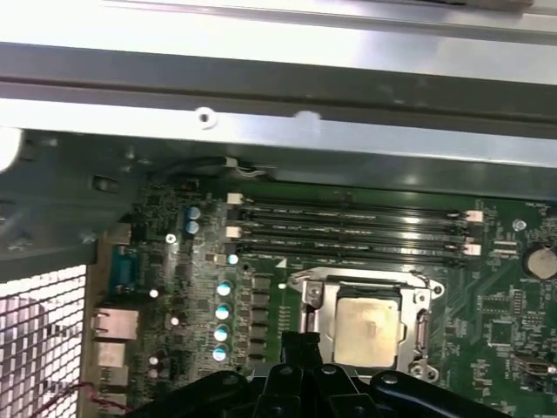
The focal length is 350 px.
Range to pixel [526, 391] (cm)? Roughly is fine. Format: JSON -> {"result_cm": 23}
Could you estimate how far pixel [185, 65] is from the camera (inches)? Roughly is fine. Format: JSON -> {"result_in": 3}
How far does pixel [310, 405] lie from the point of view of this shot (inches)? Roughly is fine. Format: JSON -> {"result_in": 4}
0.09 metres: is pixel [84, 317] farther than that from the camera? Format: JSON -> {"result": true}
